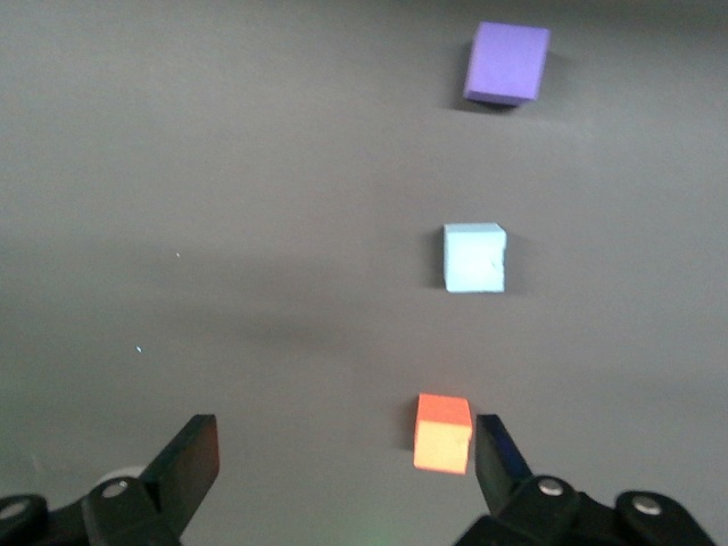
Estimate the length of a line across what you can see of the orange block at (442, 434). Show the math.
Real size ≈ 8.5 cm
Opposite edges: (438, 470), (447, 397)
Size in pixels = √((447 − 438)² + (470 − 397)²) = 74 px
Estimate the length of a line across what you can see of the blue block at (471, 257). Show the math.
Real size ≈ 5.7 cm
Opposite edges: (445, 257), (503, 257)
Size in pixels = 503 − 445 = 58 px
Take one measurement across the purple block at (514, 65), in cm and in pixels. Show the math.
Real size ≈ 6.8 cm
Opposite edges: (469, 57), (542, 70)
Size in pixels = √((542 − 469)² + (70 − 57)²) = 74 px
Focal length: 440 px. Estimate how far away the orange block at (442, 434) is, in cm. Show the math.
Depth = focal length × real size / size in pixels = 440 × 8.5 / 74 = 50.5 cm
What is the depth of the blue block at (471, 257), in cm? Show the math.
Depth = focal length × real size / size in pixels = 440 × 5.7 / 58 = 43.2 cm
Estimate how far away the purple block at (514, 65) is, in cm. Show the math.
Depth = focal length × real size / size in pixels = 440 × 6.8 / 74 = 40.4 cm
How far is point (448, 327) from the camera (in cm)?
53.5
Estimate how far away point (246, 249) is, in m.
0.54
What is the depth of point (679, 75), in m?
0.44
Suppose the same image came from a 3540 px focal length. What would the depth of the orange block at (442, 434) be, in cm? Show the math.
Depth = focal length × real size / size in pixels = 3540 × 8.5 / 74 = 406.6 cm
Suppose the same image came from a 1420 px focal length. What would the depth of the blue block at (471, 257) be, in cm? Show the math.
Depth = focal length × real size / size in pixels = 1420 × 5.7 / 58 = 139.6 cm
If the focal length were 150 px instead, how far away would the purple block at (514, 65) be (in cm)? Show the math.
Depth = focal length × real size / size in pixels = 150 × 6.8 / 74 = 13.8 cm
